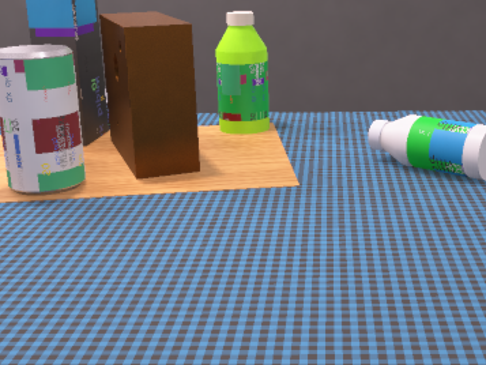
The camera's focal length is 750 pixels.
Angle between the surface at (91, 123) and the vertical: 0°
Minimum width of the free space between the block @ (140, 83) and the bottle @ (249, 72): 63 millimeters
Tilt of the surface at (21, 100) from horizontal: 90°
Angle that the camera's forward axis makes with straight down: 73°
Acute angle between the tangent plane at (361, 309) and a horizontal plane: 0°
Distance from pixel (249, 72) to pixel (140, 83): 188 millimeters
